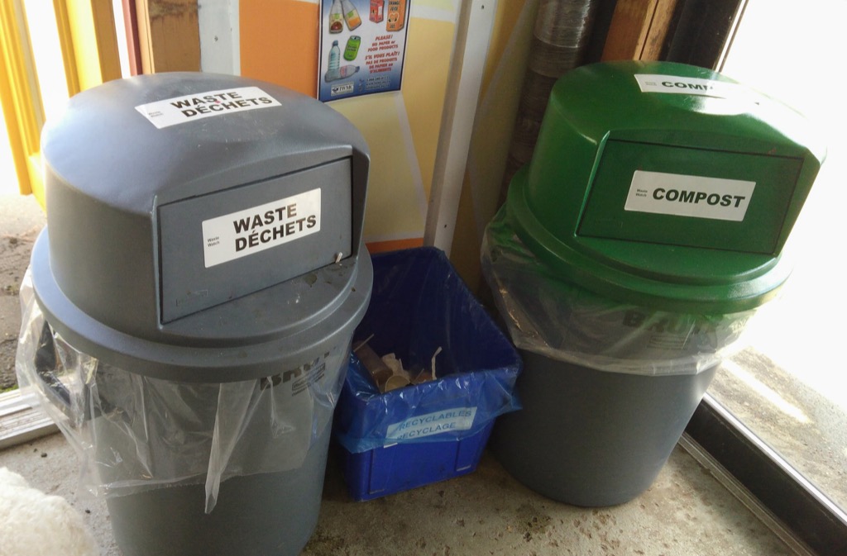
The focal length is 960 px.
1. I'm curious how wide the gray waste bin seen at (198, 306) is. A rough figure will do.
57 cm.
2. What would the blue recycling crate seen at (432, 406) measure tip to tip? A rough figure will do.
54 cm.
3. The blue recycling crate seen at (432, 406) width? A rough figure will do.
38 cm.
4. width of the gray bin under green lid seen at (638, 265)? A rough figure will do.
54 cm.
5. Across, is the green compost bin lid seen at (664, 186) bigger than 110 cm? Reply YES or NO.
NO.
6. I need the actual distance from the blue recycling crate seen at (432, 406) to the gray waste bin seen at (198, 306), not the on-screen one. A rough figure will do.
63 cm.
